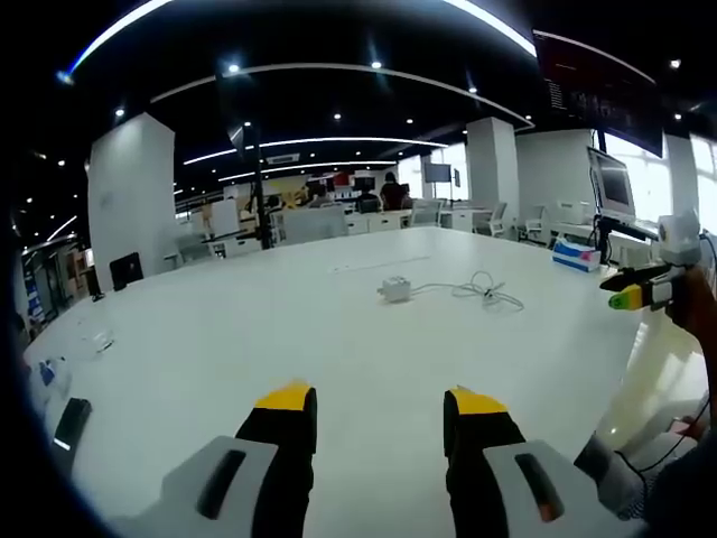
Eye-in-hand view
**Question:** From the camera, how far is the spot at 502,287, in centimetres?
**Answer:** Depth: 42.6 centimetres.

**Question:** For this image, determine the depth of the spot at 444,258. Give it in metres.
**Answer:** 0.667 metres or so.

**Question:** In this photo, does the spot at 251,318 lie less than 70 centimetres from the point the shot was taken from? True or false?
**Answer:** True.

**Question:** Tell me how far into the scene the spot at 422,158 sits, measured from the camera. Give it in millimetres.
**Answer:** Approximately 6025 millimetres.

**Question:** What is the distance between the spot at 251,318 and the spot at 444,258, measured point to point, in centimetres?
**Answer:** About 52.9 centimetres.

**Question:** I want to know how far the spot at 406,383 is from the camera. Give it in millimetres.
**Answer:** About 222 millimetres from the camera.

